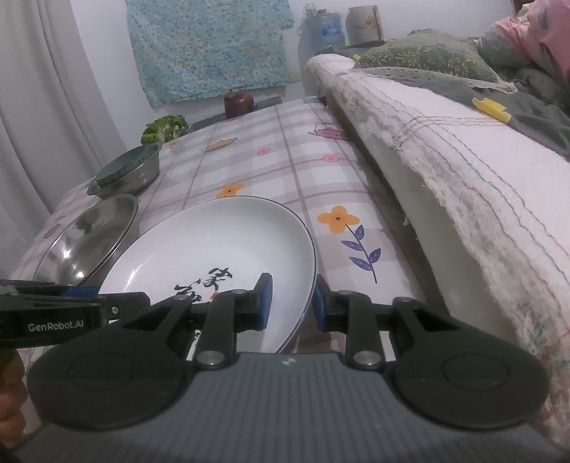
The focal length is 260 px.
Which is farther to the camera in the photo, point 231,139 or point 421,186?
point 231,139

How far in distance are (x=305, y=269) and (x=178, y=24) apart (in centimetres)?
232.3

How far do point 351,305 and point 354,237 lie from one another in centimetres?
12.7

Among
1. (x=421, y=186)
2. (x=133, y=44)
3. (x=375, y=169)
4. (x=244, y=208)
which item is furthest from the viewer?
(x=133, y=44)

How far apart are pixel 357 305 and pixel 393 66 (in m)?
0.479

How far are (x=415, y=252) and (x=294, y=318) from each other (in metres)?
0.113

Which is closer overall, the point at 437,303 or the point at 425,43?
the point at 437,303

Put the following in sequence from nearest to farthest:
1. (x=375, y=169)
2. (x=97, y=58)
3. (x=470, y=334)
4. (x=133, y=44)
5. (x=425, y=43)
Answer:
(x=470, y=334) < (x=375, y=169) < (x=425, y=43) < (x=97, y=58) < (x=133, y=44)

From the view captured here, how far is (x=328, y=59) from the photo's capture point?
2.013 feet

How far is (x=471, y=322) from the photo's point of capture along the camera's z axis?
0.111 meters

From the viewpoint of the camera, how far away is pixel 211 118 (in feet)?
3.049

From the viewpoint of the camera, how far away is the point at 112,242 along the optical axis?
0.298m

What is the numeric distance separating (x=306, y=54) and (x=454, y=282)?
2.147 metres

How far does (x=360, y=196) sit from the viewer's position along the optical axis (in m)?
0.258

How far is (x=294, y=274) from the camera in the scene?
0.158m

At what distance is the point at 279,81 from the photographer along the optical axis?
1970mm

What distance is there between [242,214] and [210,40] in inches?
84.32

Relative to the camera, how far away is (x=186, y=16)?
1562 mm

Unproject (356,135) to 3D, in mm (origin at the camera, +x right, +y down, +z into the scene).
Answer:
(106, -128, 397)

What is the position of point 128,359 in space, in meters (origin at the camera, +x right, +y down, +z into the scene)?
(-0.038, 0.034, 0.048)

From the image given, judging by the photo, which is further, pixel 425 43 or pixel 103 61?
pixel 103 61

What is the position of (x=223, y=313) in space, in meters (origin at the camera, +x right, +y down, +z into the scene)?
(-0.021, 0.031, 0.078)

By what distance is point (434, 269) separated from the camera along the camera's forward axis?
157 mm
